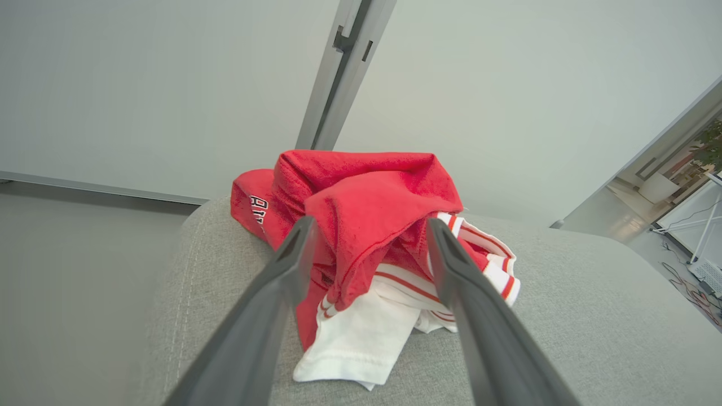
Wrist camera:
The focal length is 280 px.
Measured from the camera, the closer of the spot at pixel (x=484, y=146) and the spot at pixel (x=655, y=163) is the spot at pixel (x=484, y=146).
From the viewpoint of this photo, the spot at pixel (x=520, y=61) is 56.0 centimeters away.
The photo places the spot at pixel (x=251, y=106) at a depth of 50.6 centimeters.
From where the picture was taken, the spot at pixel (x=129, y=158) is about 51.3 centimeters away.
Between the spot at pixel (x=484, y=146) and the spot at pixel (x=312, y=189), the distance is 60.5 centimeters.
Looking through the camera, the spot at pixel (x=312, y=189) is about 22.2 centimeters away.
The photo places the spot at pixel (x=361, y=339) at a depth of 17.8 centimeters.
